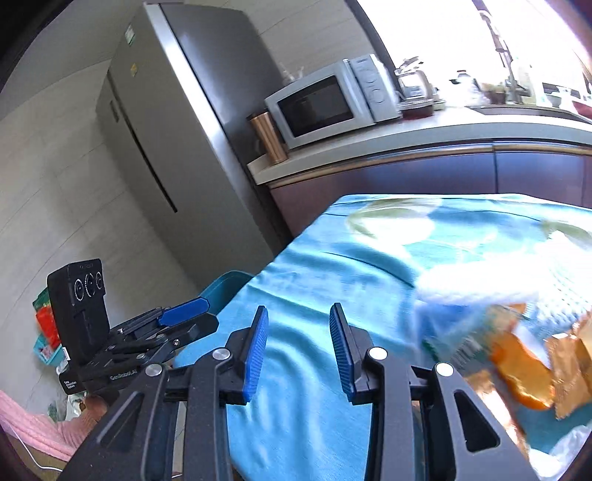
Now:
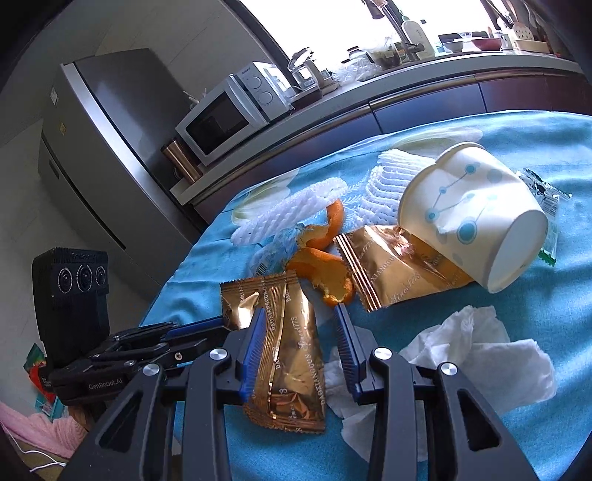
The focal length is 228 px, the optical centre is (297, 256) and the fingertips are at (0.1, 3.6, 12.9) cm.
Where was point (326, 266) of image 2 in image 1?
[527, 363]
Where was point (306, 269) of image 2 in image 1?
[498, 354]
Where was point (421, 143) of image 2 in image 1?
[573, 230]
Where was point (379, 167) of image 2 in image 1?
[547, 246]
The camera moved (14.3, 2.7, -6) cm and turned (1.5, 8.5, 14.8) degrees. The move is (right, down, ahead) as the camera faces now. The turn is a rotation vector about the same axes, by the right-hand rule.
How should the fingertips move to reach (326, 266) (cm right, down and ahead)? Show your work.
In image 1: (527, 363)
Lens distortion: too large to triangulate
Estimated depth: about 15.7 cm
Right of the camera = (x - centre x) * depth / focal length = (326 - 297) * 15.7 / 228 = 2.0 cm
Down from the camera = (y - centre y) * depth / focal length = (266 - 256) * 15.7 / 228 = 0.7 cm
Offset = (right, down, depth) - fingertips = (2.0, 0.7, 15.7) - (0.1, 3.6, 12.9) = (1.9, -2.9, 2.8) cm
Is that point where the fingertips would close? no
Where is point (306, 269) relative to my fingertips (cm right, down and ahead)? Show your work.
In image 1: (498, 354)
Lens distortion: too large to triangulate
Estimated depth: about 17.9 cm
Right of the camera = (x - centre x) * depth / focal length = (306 - 297) * 17.9 / 228 = 0.7 cm
Down from the camera = (y - centre y) * depth / focal length = (269 - 256) * 17.9 / 228 = 1.0 cm
Offset = (right, down, depth) - fingertips = (0.7, 1.0, 17.9) - (0.1, 3.6, 12.9) = (0.6, -2.6, 5.0) cm
Is that point where the fingertips would close? no
